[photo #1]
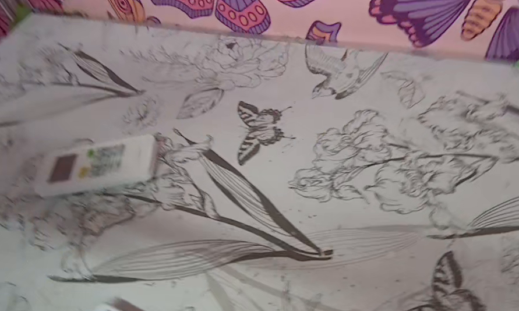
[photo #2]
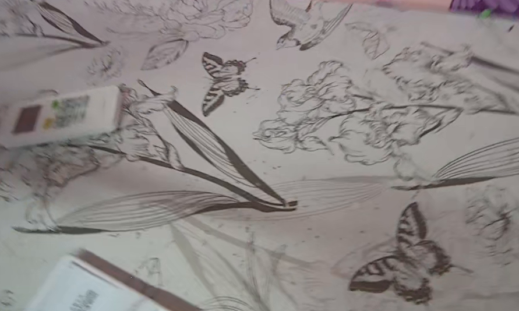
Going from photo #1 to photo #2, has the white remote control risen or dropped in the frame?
Risen

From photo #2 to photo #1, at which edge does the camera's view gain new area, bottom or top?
Top

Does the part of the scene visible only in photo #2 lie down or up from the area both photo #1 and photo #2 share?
Down

